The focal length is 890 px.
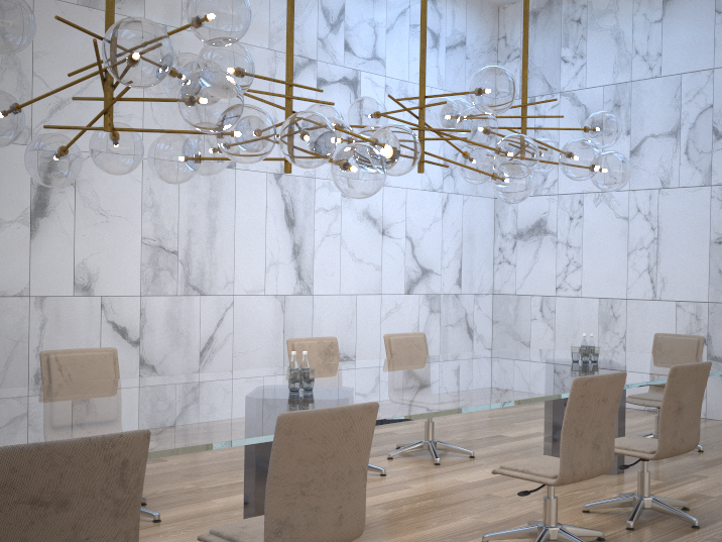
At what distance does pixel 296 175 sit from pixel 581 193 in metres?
3.52

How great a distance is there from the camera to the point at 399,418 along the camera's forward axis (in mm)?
4151

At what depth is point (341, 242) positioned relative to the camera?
988cm

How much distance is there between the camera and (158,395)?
4.80 metres

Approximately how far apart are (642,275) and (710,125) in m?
1.79

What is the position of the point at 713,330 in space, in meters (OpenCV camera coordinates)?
(3.76, 0.63, 9.33)

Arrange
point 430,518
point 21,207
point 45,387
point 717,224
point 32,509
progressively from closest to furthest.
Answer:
1. point 32,509
2. point 45,387
3. point 430,518
4. point 21,207
5. point 717,224

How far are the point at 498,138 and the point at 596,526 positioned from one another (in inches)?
280

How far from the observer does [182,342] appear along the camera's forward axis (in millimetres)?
8575

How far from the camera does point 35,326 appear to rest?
7.66 m

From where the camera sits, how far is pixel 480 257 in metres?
11.4

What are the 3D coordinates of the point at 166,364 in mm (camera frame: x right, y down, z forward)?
(-1806, 877, 8468)

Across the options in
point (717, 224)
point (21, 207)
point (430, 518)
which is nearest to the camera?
point (430, 518)

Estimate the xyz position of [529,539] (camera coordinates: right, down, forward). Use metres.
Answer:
(0.96, 1.53, 5.03)

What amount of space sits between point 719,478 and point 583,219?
4.59 meters

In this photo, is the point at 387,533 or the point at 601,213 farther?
the point at 601,213

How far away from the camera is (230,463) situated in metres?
7.00

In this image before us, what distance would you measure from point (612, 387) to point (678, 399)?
0.79 meters

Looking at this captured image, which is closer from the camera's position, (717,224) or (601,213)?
(717,224)

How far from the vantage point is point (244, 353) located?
9.04 meters

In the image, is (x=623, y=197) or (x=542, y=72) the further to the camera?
(x=542, y=72)

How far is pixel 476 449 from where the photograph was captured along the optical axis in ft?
25.0

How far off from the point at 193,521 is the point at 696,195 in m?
6.62
